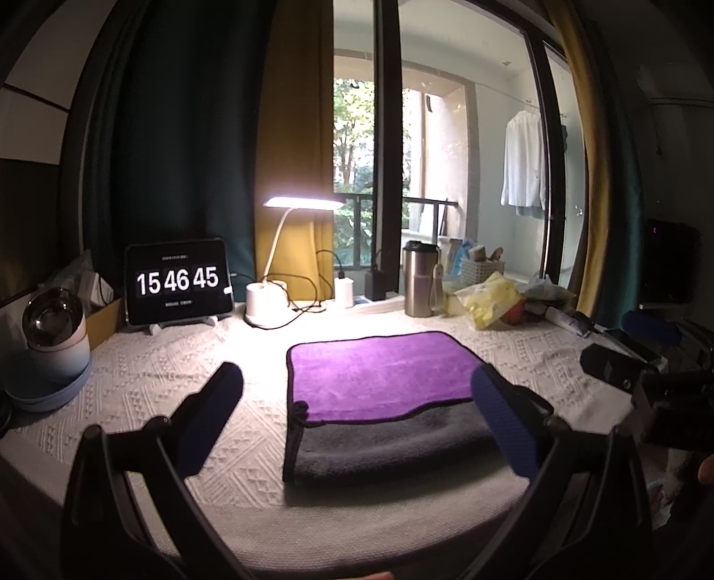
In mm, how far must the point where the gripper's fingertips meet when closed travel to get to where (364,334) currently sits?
388

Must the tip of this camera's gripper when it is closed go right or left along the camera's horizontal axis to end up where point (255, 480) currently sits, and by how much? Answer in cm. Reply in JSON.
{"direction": "left", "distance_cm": 8.9}

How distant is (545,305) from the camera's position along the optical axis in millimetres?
557

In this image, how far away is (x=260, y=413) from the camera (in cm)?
28.4

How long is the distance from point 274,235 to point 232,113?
30.6 cm

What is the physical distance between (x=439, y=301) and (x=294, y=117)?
1.706 feet

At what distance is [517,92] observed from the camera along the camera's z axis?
6.117 feet

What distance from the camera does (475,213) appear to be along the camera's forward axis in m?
2.31

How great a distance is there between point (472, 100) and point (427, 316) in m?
2.55

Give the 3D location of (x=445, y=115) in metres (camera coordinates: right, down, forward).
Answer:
(0.946, -1.807, 2.336)

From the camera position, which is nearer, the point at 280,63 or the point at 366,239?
the point at 280,63

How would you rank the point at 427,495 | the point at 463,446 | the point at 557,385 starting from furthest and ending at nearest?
the point at 557,385 → the point at 463,446 → the point at 427,495

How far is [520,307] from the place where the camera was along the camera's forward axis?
0.53 metres

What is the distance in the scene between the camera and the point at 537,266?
2193mm

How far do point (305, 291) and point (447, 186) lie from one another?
2402 mm

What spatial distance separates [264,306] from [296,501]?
1.410ft

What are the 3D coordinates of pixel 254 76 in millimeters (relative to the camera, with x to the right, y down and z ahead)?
(-227, -478, 449)

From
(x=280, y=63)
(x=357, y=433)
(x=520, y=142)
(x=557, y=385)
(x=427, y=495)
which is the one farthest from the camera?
(x=520, y=142)

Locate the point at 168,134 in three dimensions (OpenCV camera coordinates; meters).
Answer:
(-0.428, -0.353, 0.443)

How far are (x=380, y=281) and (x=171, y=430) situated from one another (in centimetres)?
58.4

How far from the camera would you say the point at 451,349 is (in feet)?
1.44

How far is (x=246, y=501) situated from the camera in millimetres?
163

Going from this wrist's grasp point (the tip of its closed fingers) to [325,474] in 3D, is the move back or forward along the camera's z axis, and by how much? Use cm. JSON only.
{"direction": "forward", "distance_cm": 5.8}

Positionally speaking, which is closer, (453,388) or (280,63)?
(453,388)

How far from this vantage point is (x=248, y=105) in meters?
0.48

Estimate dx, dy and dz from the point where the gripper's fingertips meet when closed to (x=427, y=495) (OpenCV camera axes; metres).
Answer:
(0.063, 0.143, 0.048)

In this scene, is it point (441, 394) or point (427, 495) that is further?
point (441, 394)
